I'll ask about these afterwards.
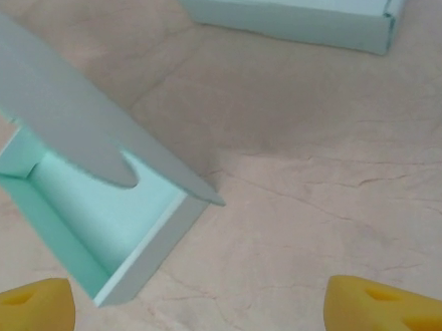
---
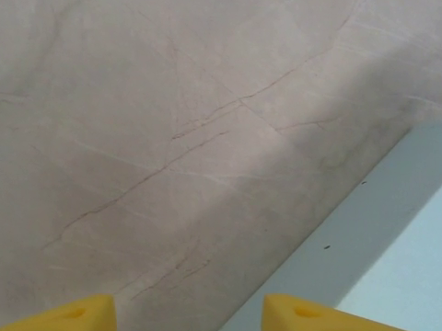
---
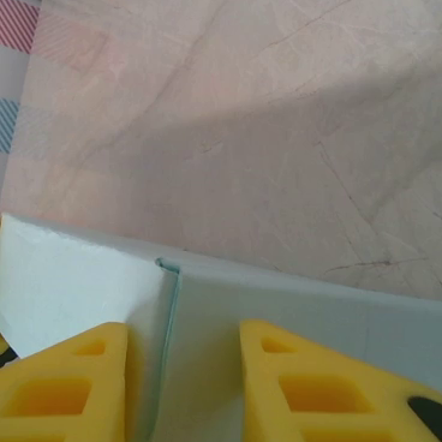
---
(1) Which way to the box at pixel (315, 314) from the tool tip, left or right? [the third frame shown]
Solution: right
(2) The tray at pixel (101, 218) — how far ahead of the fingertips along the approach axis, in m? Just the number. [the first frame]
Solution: 0.185
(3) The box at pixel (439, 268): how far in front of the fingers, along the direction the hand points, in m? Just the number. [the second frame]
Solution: 0.012
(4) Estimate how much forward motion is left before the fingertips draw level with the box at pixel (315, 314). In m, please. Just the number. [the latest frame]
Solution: 0.011
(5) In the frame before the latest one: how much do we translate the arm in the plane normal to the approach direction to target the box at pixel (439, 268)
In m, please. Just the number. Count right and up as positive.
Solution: [0.071, 0.004]
